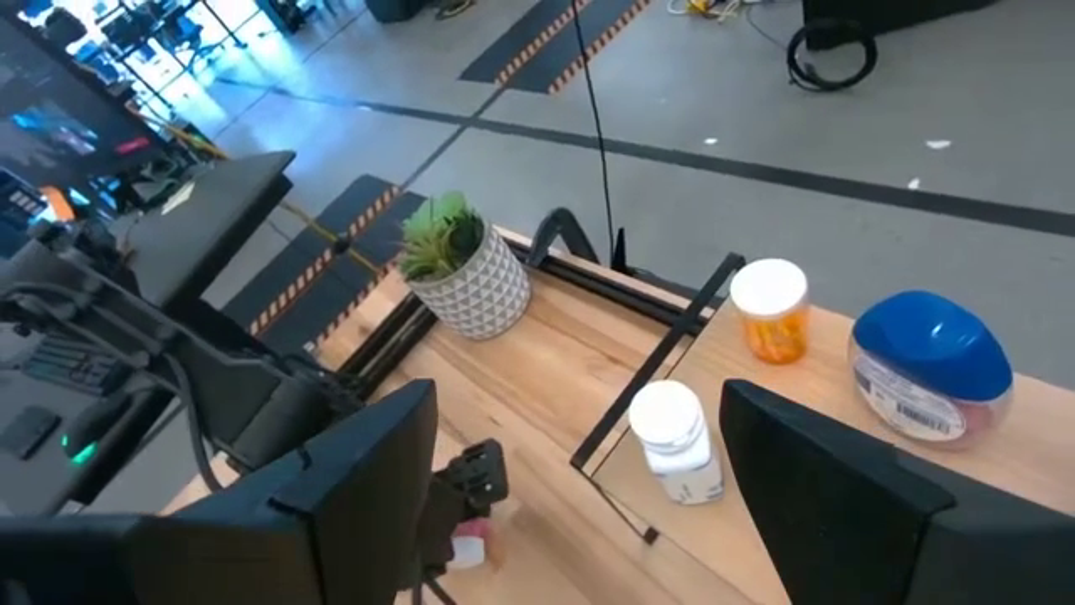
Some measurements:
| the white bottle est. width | 39 mm. |
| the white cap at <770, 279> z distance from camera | 352 mm. |
